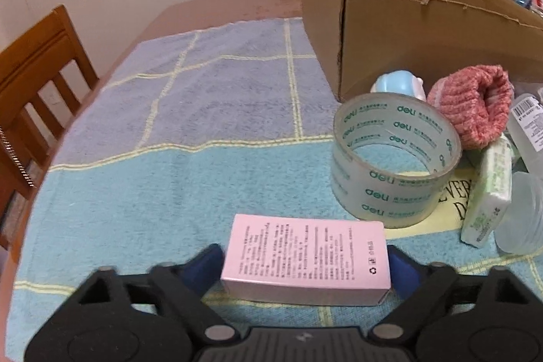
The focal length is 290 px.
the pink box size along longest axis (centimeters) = 7.4
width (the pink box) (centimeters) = 4.2
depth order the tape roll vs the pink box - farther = tape roll
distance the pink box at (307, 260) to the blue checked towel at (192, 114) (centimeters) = 19.1
